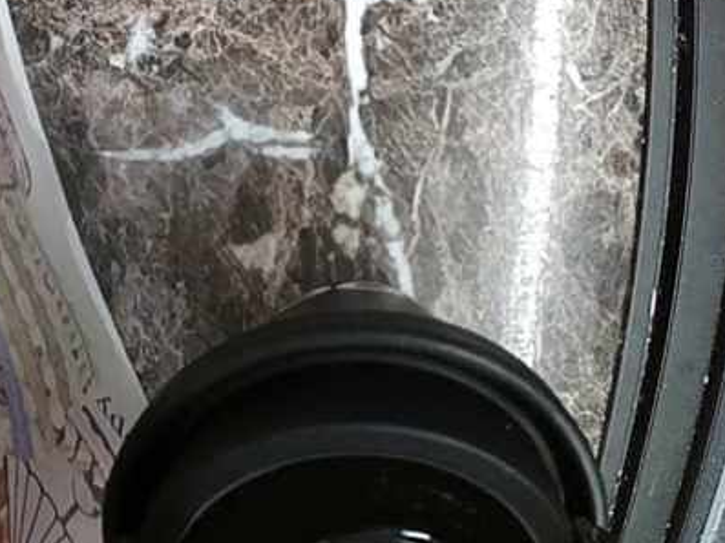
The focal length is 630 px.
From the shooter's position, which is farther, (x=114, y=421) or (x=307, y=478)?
(x=114, y=421)

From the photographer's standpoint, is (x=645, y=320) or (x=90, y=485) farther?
(x=645, y=320)

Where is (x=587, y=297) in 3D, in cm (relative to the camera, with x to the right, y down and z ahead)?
(7.6, 0.9, 20.4)

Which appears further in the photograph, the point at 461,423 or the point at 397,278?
the point at 397,278

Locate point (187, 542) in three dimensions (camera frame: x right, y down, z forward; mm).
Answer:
(-25, 39, 83)

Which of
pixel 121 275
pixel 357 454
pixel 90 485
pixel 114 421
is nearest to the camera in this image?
pixel 357 454

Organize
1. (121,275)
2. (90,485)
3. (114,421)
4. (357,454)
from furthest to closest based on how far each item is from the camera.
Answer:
(121,275) > (114,421) > (90,485) > (357,454)

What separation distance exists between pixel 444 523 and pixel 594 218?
143 millimetres

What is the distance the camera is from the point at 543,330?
0.674ft

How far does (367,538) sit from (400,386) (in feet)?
0.071

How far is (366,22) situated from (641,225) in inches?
4.47

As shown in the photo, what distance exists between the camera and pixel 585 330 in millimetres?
206

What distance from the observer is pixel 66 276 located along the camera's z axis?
17.6 centimetres

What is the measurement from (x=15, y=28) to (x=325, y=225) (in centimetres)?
12.9

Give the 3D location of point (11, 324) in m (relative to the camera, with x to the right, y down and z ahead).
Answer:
(-0.086, 0.014, 0.138)

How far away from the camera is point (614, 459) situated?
217mm

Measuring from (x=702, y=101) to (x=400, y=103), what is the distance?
107 millimetres

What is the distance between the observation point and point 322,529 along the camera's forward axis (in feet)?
0.270

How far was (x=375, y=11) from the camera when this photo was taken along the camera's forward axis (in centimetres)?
18.4

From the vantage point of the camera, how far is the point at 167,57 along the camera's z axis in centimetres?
18.6

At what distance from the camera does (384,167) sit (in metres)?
0.194

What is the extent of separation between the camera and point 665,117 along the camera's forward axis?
0.631 feet
